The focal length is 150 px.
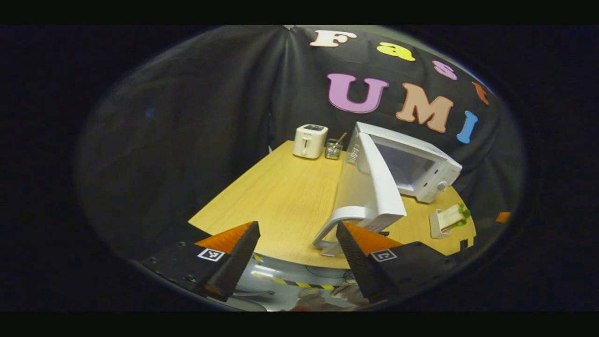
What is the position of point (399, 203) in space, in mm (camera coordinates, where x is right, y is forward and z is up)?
(112, 138, -43)

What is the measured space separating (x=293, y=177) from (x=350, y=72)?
674 millimetres

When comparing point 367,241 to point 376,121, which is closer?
point 367,241

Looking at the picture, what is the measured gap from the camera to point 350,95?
66.0 cm

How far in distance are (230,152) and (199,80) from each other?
41.5 centimetres

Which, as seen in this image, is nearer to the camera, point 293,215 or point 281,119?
point 293,215

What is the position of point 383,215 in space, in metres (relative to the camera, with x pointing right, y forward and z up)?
(0.085, 0.129, -0.052)

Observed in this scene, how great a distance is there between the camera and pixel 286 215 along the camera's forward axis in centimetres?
39.8

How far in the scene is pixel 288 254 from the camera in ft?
0.949

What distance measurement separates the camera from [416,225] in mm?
387

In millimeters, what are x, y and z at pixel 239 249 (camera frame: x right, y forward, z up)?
(-42, 85, -63)

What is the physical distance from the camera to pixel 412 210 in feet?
1.499

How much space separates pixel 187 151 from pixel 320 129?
0.624 metres

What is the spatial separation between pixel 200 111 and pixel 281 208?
49.3 cm

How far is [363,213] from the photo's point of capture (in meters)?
0.169

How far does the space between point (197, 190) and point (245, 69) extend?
66.1cm

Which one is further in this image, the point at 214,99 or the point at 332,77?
the point at 332,77

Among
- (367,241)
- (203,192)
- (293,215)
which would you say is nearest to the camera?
(367,241)

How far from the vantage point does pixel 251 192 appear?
1.511 ft

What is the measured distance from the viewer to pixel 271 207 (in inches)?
16.44

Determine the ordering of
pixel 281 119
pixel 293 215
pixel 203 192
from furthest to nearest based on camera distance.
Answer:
1. pixel 281 119
2. pixel 203 192
3. pixel 293 215

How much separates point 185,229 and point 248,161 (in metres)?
0.552

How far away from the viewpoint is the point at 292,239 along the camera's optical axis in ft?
1.082
